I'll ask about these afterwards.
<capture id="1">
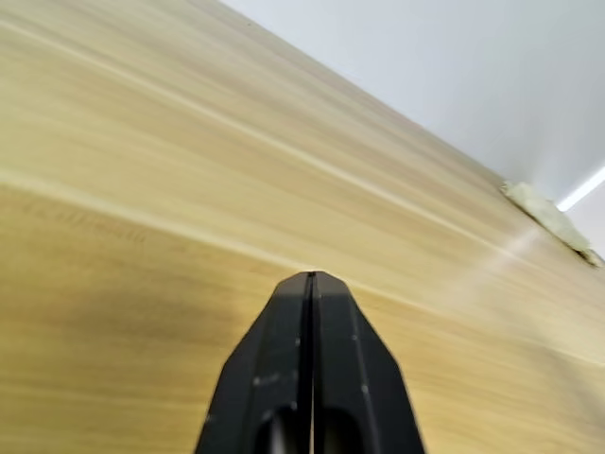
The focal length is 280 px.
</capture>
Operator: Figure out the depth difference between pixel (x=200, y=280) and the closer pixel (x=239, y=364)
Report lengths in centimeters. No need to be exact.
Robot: 5 centimetres
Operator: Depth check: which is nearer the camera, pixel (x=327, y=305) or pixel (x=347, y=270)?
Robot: pixel (x=327, y=305)
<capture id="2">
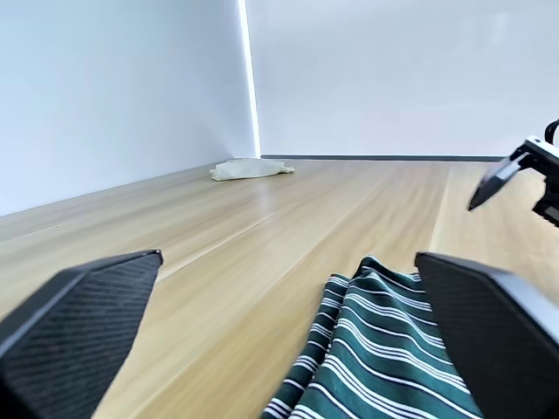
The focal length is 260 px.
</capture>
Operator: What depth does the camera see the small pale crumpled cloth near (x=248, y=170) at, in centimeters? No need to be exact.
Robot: 72 centimetres
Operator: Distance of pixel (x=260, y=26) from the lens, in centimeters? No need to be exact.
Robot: 85 centimetres
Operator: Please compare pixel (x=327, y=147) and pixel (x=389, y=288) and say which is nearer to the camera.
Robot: pixel (x=389, y=288)
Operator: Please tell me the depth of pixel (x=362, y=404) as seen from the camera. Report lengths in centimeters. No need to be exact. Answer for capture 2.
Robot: 16 centimetres
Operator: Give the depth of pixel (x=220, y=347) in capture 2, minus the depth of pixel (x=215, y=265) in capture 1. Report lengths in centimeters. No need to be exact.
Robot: 9 centimetres
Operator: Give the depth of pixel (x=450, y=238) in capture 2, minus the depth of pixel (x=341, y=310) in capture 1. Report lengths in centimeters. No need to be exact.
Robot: 27 centimetres
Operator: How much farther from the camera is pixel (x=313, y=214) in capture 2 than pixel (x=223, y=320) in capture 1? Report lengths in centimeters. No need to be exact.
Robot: 34 centimetres
